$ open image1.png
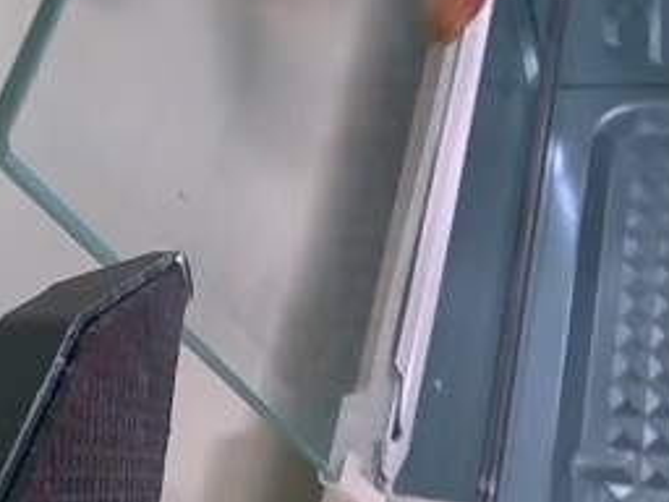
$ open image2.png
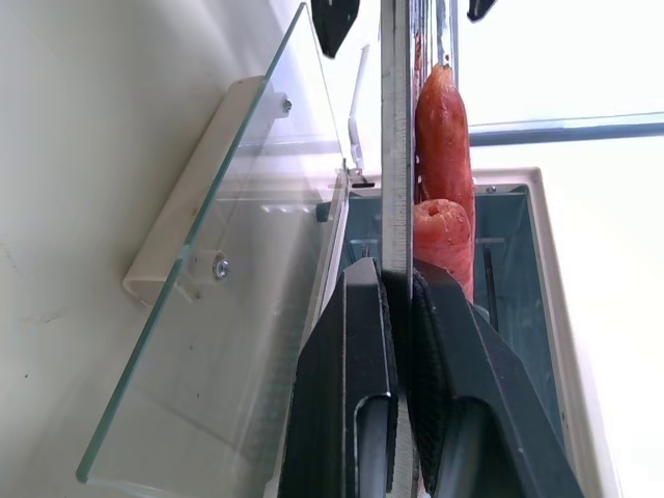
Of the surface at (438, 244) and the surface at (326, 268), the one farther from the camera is the surface at (326, 268).
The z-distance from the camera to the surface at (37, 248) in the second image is 13.1cm.
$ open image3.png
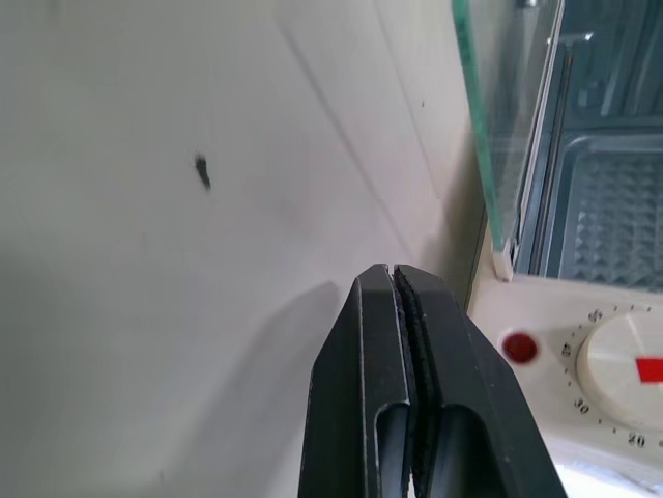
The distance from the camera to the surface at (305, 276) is 10.2cm.
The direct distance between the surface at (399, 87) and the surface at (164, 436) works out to 13.1cm.
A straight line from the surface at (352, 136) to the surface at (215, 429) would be 8.3cm long.
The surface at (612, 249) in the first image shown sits 44.2cm from the camera.
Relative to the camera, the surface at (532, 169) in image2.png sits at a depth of 28.4cm.
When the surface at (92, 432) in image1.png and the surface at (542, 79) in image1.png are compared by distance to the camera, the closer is the surface at (92, 432) in image1.png.
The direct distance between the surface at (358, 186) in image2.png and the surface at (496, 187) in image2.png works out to 10.5cm.
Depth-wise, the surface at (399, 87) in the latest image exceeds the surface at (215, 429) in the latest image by 6.6cm.
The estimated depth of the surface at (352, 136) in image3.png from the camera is 11.9cm.
